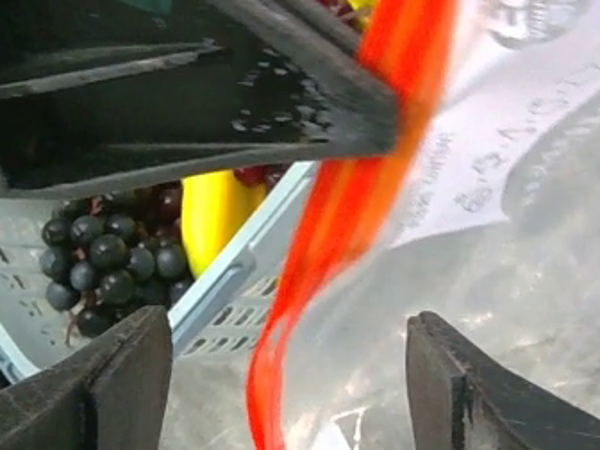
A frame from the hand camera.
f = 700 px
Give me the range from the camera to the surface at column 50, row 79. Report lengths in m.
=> 0.131 meters
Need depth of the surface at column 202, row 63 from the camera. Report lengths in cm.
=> 13.4 centimeters
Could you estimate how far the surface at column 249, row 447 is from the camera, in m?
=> 0.466 meters
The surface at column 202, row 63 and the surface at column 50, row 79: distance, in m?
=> 0.028 meters
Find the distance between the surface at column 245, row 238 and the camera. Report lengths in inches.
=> 11.7 inches
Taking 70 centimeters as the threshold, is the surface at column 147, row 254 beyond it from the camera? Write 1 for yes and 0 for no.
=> 0
